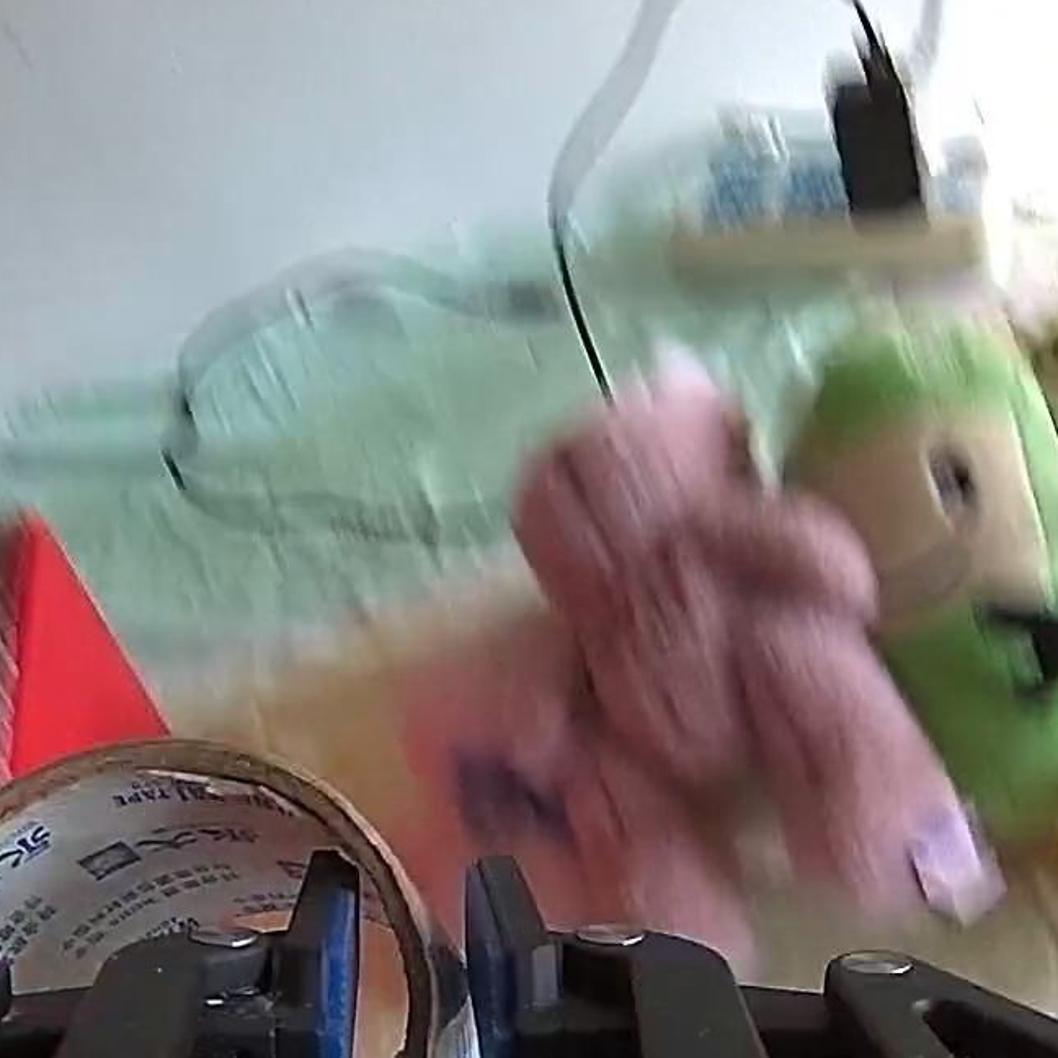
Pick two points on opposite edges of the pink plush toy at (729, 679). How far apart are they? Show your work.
True span ~ 8.6 cm
Edge pixels: (517, 765), (869, 623)
Apparent span = sqrt((869 - 517)**2 + (765 - 623)**2) = 380 px
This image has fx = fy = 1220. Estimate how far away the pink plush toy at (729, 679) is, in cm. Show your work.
Depth = focal length * true span / apparent span = 1220 * 8.6 / 380 = 27.6 cm
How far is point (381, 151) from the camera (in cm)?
66.6
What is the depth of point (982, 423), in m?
0.250
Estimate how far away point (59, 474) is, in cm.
64.5
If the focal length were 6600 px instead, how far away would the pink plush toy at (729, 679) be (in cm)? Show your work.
Depth = focal length * true span / apparent span = 6600 * 8.6 / 380 = 149.4 cm
